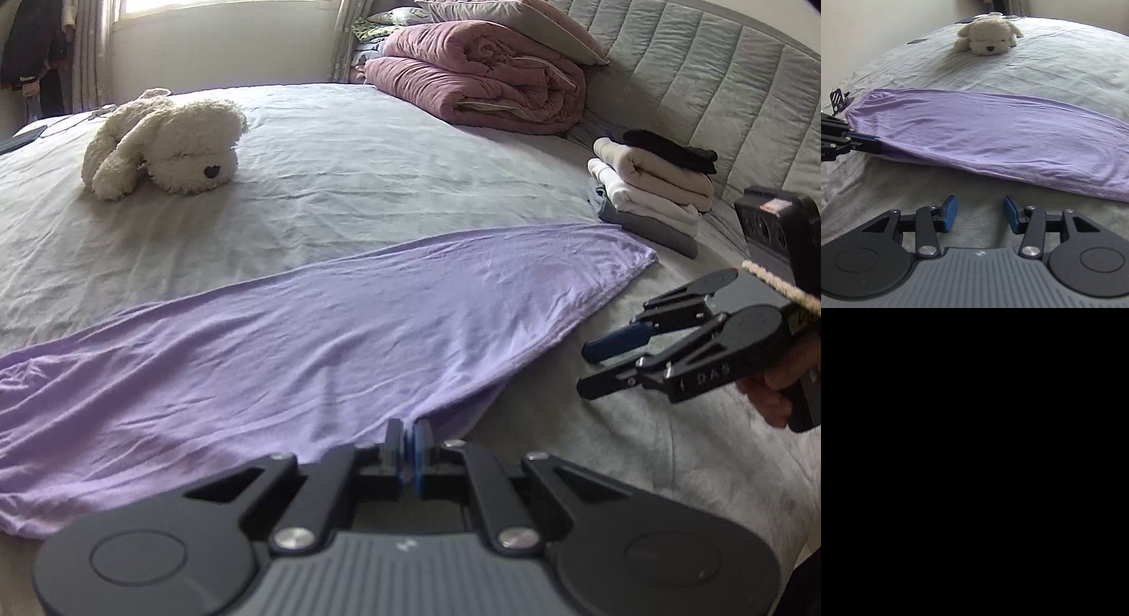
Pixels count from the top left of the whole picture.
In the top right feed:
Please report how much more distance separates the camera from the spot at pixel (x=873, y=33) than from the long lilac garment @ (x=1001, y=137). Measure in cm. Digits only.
103.3
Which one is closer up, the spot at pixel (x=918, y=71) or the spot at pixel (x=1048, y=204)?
spot at pixel (x=1048, y=204)
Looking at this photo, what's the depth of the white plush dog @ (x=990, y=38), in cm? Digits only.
41.1
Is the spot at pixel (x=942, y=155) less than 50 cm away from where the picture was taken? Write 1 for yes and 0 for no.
1
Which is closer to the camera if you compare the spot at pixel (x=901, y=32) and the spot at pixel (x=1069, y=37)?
spot at pixel (x=1069, y=37)
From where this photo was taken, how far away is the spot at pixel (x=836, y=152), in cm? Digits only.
15.3
